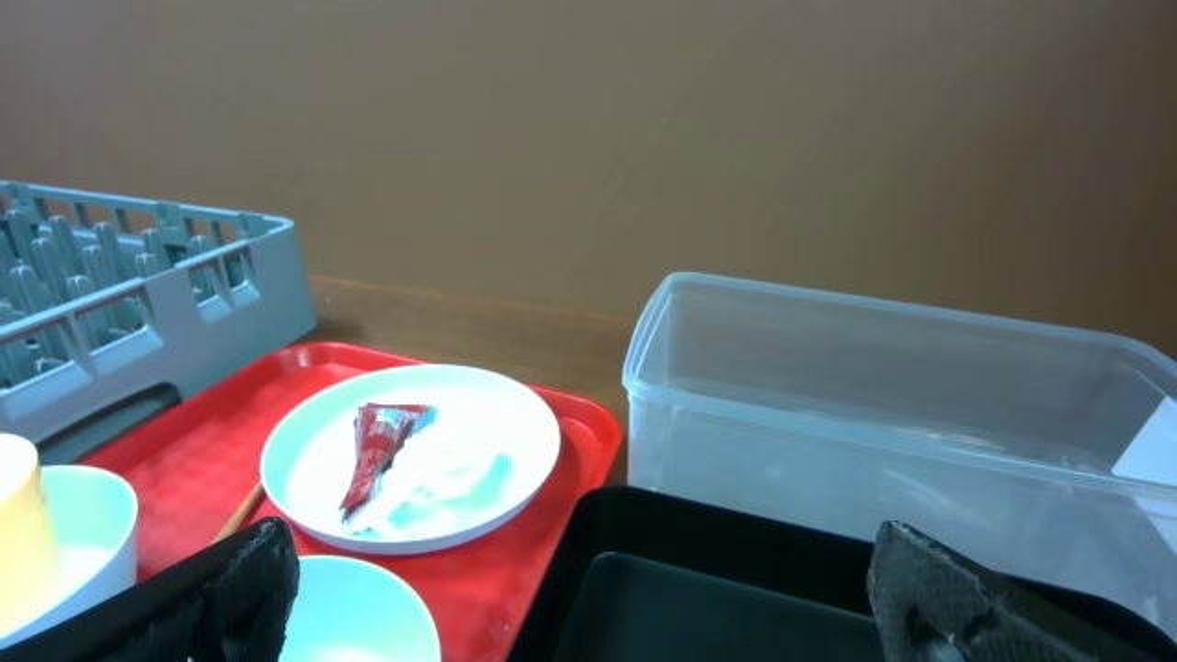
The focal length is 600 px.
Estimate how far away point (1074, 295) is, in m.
0.529
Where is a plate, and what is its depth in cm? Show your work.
Location: (475, 460)
Edge pixels: (262, 459), (554, 459)
Apparent size = 554 - 262 = 292 px
Actual size ≈ 17.8 cm
Distance = focal length × actual size / apparent size = 600 × 17.8 / 292 = 36.6 cm
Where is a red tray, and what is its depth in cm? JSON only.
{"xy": [186, 458], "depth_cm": 38.3}
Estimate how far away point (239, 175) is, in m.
0.666
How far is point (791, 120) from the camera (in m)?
0.521
